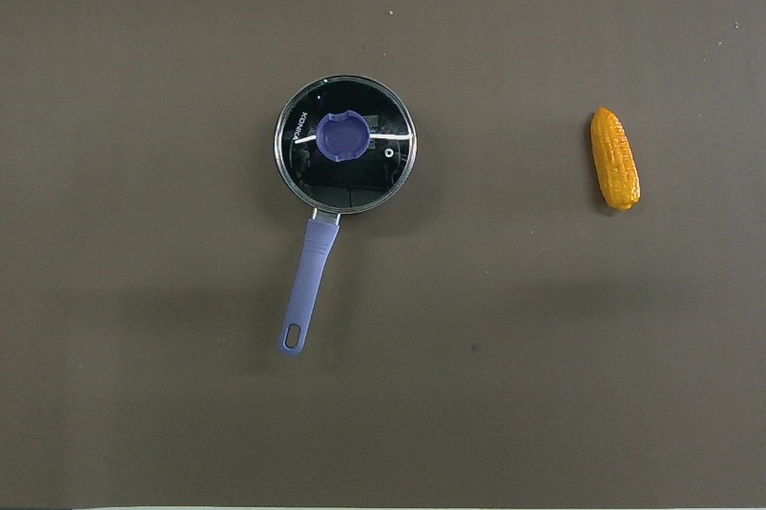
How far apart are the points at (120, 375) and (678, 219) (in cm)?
76.0
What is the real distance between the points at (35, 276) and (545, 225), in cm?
67.5
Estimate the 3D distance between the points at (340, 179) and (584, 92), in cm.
35.4
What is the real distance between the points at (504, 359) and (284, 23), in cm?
53.9
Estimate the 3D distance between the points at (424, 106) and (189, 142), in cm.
32.3
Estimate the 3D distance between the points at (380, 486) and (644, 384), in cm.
36.6
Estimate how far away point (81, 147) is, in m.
0.856
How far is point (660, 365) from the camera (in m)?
0.835
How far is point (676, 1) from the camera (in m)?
0.882
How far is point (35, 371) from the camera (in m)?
0.822
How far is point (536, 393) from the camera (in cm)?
83.0
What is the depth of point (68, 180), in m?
0.849
